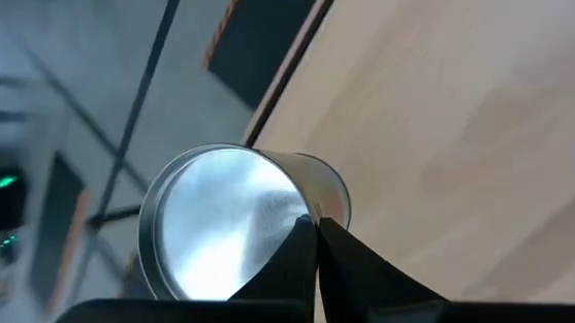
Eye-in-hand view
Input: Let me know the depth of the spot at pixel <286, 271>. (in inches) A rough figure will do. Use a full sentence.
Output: The camera sees the spot at pixel <286, 271> at a depth of 3in.
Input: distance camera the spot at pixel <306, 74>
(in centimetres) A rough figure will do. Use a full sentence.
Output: The spot at pixel <306, 74> lies at roughly 26cm from the camera.
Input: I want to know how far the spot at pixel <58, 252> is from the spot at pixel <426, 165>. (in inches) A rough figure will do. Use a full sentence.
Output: The segment joining the spot at pixel <58, 252> and the spot at pixel <426, 165> has a length of 107in.
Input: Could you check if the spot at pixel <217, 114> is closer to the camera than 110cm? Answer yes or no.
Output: No
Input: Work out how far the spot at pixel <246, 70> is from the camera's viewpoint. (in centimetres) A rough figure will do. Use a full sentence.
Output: The distance from the camera to the spot at pixel <246, 70> is 130cm.
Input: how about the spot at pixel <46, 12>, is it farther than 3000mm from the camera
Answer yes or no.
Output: No
